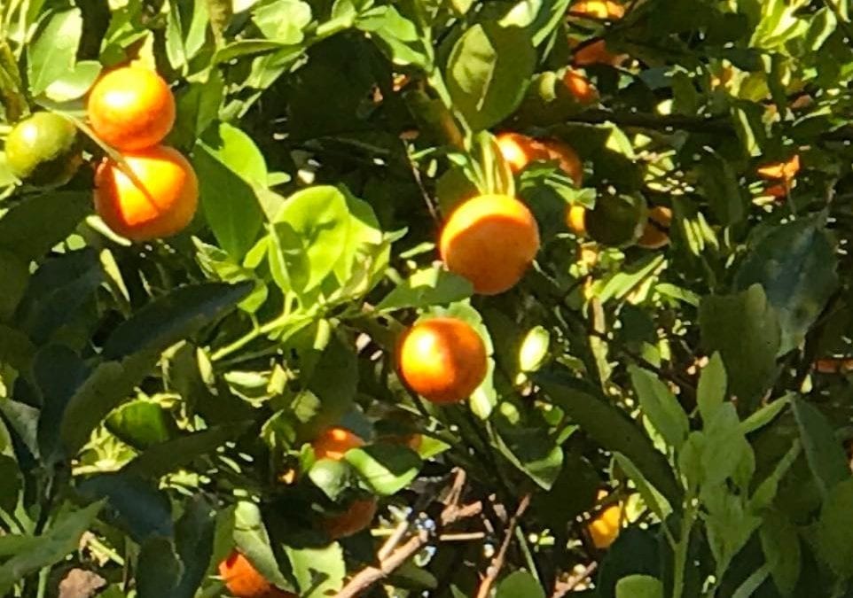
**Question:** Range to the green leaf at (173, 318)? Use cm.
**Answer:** approximately 138.3 cm

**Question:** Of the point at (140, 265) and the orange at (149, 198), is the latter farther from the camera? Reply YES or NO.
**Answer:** NO

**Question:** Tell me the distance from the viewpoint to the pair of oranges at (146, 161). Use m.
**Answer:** approximately 1.467 m

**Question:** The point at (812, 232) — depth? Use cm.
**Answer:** approximately 154.4 cm

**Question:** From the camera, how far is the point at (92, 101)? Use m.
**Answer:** approximately 1.471 m

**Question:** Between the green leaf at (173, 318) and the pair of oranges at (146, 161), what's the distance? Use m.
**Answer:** approximately 0.128 m

